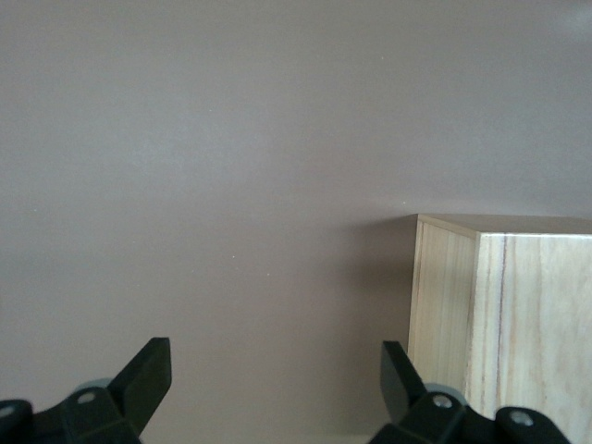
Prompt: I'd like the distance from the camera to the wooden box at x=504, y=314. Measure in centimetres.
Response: approx. 40.3 cm

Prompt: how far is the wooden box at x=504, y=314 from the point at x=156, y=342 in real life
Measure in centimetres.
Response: approx. 39.5 cm

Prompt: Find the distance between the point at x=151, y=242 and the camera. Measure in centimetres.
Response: approx. 61.1 cm

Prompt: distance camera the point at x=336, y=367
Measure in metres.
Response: approx. 0.637 m

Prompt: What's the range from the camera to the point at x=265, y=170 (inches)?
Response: approx. 23.5 in

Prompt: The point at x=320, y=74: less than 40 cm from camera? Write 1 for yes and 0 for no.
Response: 0

